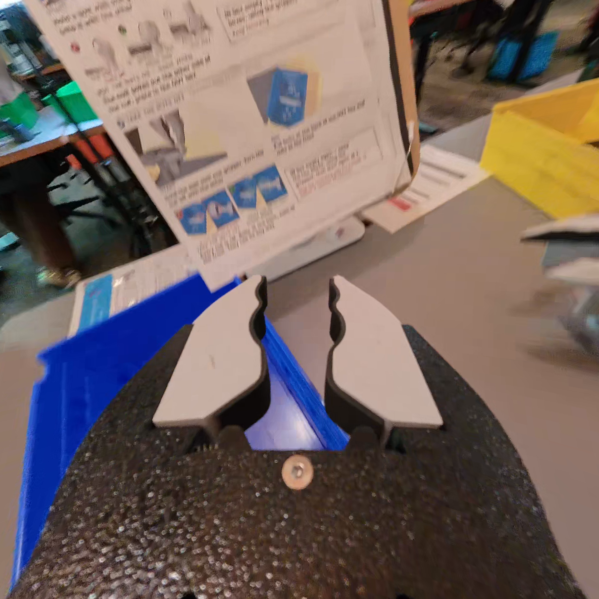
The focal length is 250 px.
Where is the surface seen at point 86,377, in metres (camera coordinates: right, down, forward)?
(-0.241, 0.088, 0.284)

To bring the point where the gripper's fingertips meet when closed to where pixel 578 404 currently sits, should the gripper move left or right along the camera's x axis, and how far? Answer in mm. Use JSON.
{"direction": "right", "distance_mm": 279}

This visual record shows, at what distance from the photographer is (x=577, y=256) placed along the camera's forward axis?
0.252 m

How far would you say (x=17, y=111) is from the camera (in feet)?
3.772

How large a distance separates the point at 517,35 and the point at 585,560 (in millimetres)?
3869

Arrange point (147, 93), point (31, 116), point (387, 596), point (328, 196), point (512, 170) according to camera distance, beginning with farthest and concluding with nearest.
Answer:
point (31, 116)
point (512, 170)
point (328, 196)
point (147, 93)
point (387, 596)

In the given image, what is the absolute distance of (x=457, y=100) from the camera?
2.432 meters

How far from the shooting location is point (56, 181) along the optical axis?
2416 mm

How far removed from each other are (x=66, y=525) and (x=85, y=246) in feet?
7.801

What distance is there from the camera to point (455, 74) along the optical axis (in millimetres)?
2876

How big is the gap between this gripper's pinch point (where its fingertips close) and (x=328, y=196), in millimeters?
212

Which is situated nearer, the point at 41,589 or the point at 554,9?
the point at 41,589

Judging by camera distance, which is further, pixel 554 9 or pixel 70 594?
pixel 554 9

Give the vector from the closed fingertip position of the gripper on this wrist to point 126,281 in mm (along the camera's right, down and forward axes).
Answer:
(-316, -22, 318)

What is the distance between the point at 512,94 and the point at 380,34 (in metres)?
3.209

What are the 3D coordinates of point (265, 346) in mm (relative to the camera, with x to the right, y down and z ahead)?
(-40, 56, 296)

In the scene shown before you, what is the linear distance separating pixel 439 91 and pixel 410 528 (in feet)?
12.203

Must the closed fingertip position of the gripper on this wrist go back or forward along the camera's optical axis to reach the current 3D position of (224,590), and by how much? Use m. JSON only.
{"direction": "back", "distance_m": 0.107}

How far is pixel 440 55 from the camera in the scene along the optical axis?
11.068ft

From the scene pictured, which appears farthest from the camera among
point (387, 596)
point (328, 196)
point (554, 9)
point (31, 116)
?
point (554, 9)

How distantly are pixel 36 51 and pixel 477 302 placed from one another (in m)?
2.792

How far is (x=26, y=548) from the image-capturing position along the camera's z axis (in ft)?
0.541

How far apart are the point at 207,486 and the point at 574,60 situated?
178.89 inches

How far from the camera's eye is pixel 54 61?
5.360 feet

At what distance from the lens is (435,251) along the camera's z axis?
0.399 m

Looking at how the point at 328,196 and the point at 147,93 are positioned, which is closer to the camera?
the point at 147,93

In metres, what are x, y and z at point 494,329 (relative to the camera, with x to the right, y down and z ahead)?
(0.241, 0.037, 0.310)
